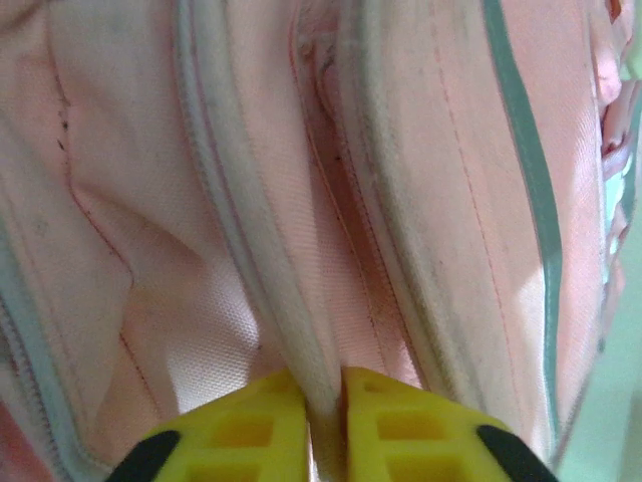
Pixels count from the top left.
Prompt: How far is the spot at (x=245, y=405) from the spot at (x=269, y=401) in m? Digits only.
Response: 0.004

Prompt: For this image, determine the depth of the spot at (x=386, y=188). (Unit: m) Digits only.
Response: 0.079

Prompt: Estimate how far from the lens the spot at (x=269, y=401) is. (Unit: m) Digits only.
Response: 0.073

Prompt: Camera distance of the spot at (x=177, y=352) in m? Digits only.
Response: 0.091

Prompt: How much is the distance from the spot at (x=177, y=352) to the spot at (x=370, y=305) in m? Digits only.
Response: 0.047

